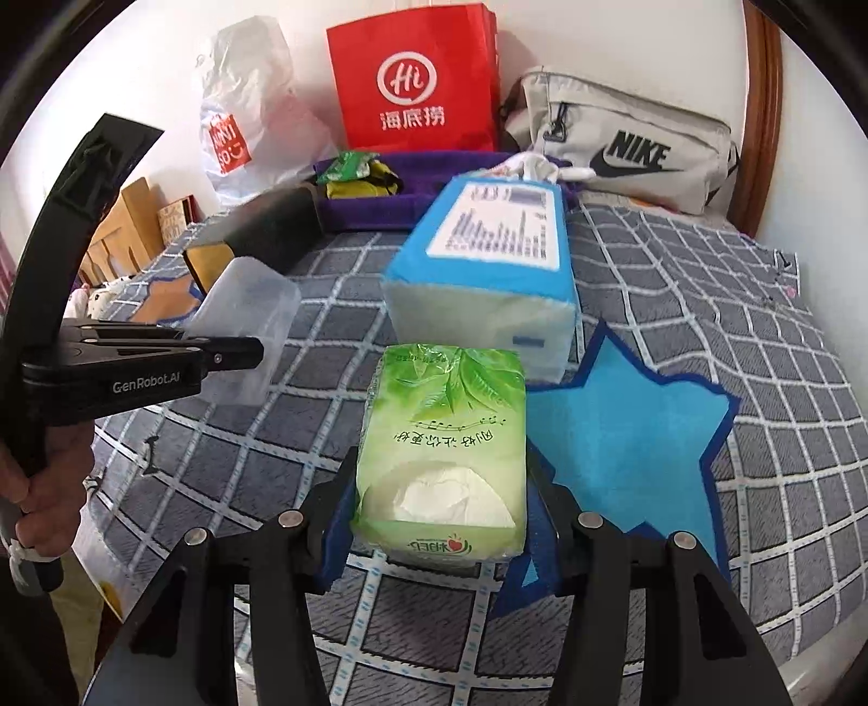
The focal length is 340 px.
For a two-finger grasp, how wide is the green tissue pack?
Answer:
approximately 53 mm
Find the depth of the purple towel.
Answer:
approximately 416 mm
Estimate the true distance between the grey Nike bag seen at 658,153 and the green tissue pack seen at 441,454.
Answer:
approximately 479 mm
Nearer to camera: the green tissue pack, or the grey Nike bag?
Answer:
the green tissue pack
